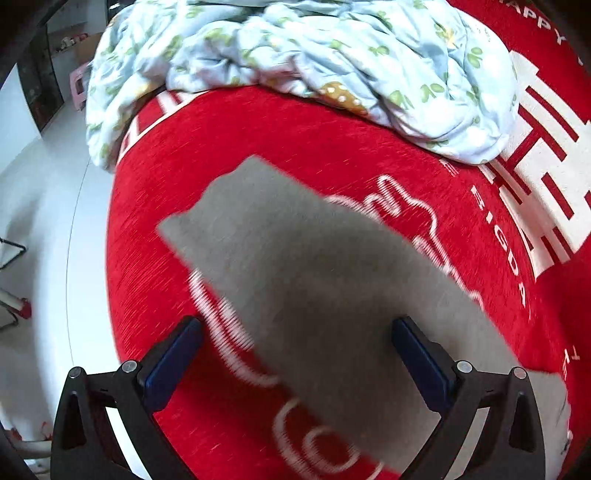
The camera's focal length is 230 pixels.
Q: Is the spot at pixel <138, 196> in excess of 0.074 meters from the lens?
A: yes
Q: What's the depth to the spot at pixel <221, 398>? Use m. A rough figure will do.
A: 0.09 meters
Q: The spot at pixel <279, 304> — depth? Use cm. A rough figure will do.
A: 11 centimeters
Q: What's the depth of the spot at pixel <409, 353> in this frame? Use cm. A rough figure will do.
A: 9 centimeters
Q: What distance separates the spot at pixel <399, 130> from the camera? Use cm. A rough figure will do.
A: 19 centimeters
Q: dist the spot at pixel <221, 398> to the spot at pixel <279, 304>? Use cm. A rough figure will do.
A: 6 centimeters
